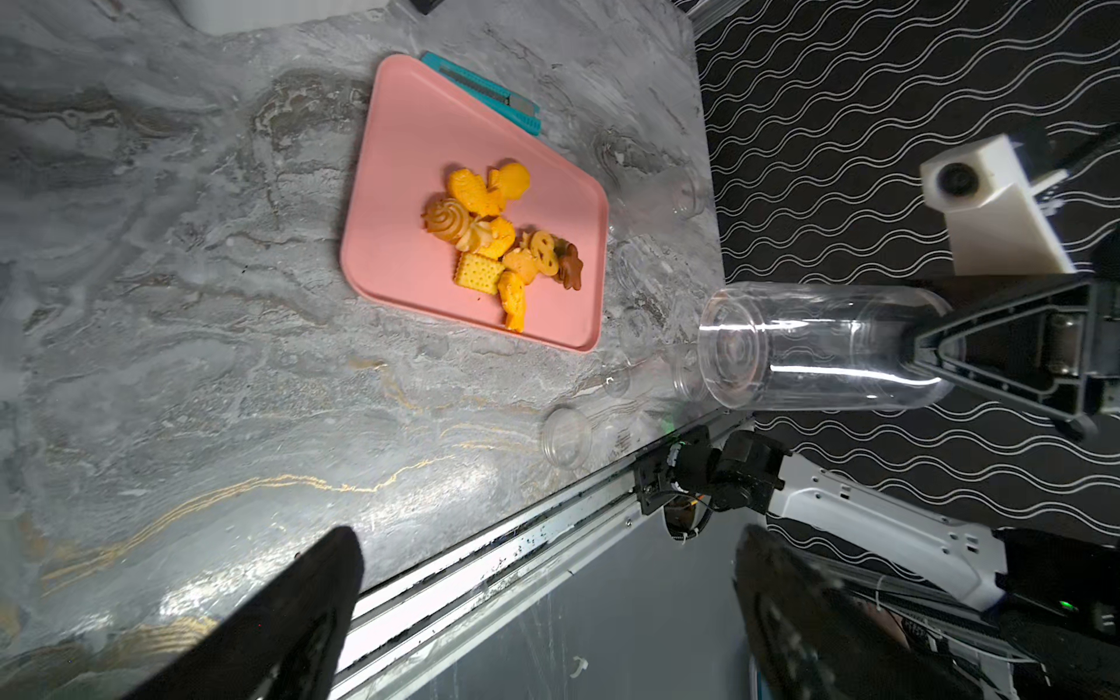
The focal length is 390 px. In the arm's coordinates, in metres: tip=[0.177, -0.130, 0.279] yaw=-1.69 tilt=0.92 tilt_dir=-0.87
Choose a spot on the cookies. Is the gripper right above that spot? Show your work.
Cookies: at (497, 243)
Where the gripper would land: (313, 448)
Error right in the picture ≈ 0.144 m
Error up in the picture ≈ 0.178 m
Picture right, in the arm's axes = (cos(yaw), sin(yaw)) = (cos(-1.69), sin(-1.69)) = (-0.119, -0.993)
Picture up, in the arm's axes = (-sin(yaw), cos(yaw)) = (0.993, -0.119)
Move = error right · picture right + error up · picture up = 0.144 · (-0.119, -0.993) + 0.178 · (0.993, -0.119) = (0.160, -0.164) m
New position = tip + move = (0.177, -0.130) + (0.160, -0.164) = (0.337, -0.294) m
Length of the move = √(0.160² + (-0.164)²) = 0.229 m
Lined up (within 0.02 m)? 0.229 ≥ 0.02, so no
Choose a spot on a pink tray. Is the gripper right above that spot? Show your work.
Pink tray: at (412, 153)
Where the gripper would land: (313, 448)
Error right in the picture ≈ 0.060 m
Error up in the picture ≈ 0.245 m
Picture right, in the arm's axes = (cos(yaw), sin(yaw)) = (cos(-1.69), sin(-1.69)) = (-0.119, -0.993)
Picture up, in the arm's axes = (-sin(yaw), cos(yaw)) = (0.993, -0.119)
Move = error right · picture right + error up · picture up = 0.060 · (-0.119, -0.993) + 0.245 · (0.993, -0.119) = (0.236, -0.089) m
New position = tip + move = (0.177, -0.130) + (0.236, -0.089) = (0.413, -0.219) m
Length of the move = √(0.236² + (-0.089)²) = 0.252 m
Lined up (within 0.02 m)? 0.252 ≥ 0.02, so no
